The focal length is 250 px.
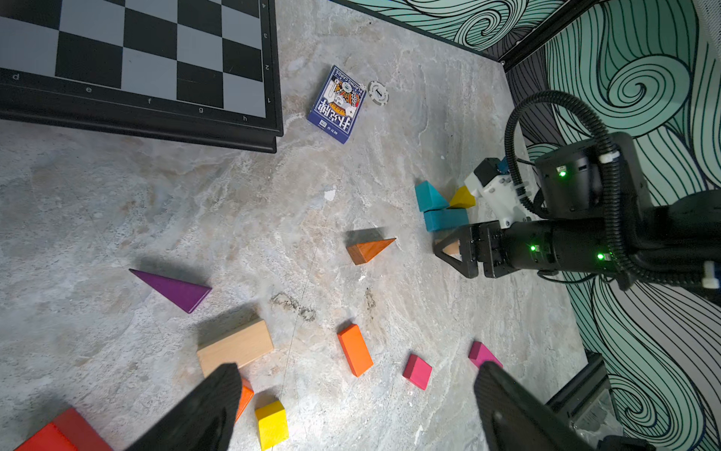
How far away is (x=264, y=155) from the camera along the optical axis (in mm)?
304

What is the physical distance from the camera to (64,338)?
0.199 meters

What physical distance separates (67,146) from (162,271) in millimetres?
130

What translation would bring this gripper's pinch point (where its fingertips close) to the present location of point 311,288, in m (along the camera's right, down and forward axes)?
(-0.052, 0.015, 0.205)

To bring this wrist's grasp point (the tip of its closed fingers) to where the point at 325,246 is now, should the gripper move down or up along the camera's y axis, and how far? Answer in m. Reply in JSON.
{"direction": "up", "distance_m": 0.030}

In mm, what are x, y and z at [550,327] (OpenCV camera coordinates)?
(400, 188, 517)

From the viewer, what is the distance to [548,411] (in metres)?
0.069

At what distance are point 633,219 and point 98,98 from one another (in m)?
0.455

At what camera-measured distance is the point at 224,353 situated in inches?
8.74

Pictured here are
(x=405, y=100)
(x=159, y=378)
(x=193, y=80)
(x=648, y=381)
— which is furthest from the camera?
(x=648, y=381)

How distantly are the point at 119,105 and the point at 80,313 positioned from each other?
164mm

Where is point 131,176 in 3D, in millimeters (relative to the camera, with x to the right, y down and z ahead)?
(-212, -47, 239)

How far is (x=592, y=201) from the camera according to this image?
226 mm

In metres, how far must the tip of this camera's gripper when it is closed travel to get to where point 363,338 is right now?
0.237

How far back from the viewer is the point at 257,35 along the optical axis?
11.27 inches

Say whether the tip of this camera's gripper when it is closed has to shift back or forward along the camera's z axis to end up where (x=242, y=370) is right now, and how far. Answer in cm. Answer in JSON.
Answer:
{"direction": "forward", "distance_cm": 15.5}

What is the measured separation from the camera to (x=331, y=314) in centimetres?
30.5

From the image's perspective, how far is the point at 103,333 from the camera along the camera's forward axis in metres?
0.210

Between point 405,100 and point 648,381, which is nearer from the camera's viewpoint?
point 405,100

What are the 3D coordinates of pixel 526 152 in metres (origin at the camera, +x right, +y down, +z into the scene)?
(0.415, -0.176, 0.613)

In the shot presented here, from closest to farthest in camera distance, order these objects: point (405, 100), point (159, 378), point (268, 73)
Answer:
1. point (159, 378)
2. point (268, 73)
3. point (405, 100)

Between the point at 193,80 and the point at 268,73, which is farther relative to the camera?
the point at 268,73

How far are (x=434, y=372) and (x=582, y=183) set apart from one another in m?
0.280

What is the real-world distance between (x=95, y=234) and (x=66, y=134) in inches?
3.45

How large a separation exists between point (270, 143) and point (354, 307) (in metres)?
0.214

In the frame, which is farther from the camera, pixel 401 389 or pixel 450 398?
pixel 450 398

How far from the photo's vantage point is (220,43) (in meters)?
0.265
